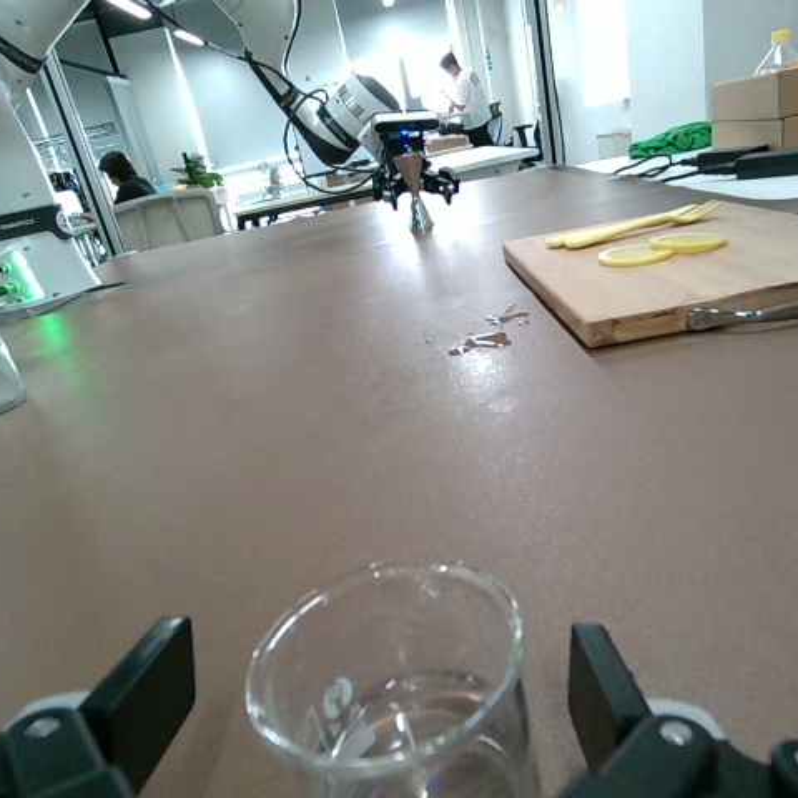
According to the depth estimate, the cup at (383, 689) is seven inches from the camera.
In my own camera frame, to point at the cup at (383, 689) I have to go down.
